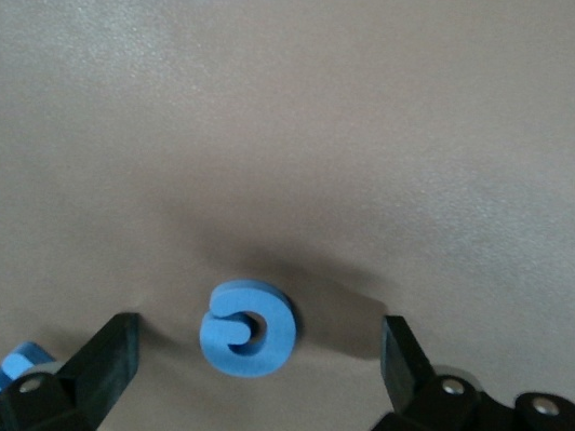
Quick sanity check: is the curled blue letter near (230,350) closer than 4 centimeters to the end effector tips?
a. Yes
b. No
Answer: a
